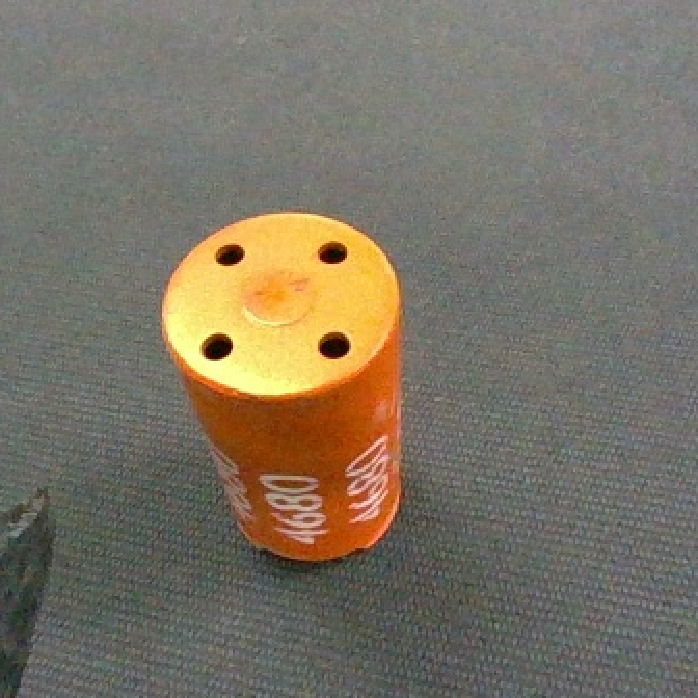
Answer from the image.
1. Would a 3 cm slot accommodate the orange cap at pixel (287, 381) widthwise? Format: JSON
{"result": false}
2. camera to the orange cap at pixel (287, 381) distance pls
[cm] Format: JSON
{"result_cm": 15.1}
